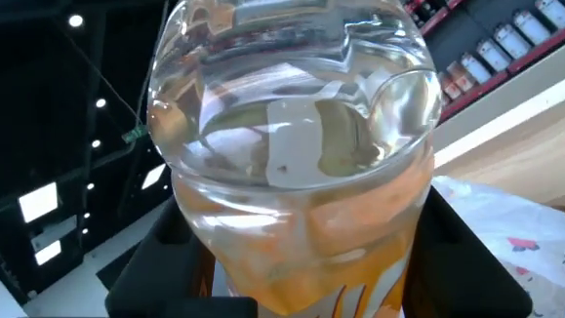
So is the spot at pixel (482, 69) further from the camera than 1.2 m, would you say?
A: No
B: Yes
B: Yes

which one is more distant the spot at pixel (553, 156) or the spot at pixel (475, 9)
A: the spot at pixel (475, 9)
B: the spot at pixel (553, 156)
A: the spot at pixel (475, 9)

Where along the depth axis is the spot at pixel (529, 20), counting from the camera?
A: 1.00 m
B: 2.38 m
C: 1.54 m
D: 3.65 m
C: 1.54 m

What depth does the camera see the spot at pixel (456, 72) at?
A: 6.87 m
B: 1.77 m
C: 0.90 m
D: 3.48 m
B: 1.77 m

What is the distance between the spot at pixel (553, 156) and the spot at pixel (498, 54), measured point to point?
A: 1.50 m
B: 2.46 m
A: 1.50 m

0.7 m — is the spot at pixel (498, 54) closer than that to the camera?
A: Yes
B: No
B: No

Depth to the spot at pixel (561, 159), please.
A: 0.45 m
B: 0.72 m
A: 0.45 m

Distance of the spot at pixel (529, 20) relative to the spot at pixel (561, 159)?
A: 1.50 m
B: 0.74 m
C: 0.37 m
A: 1.50 m

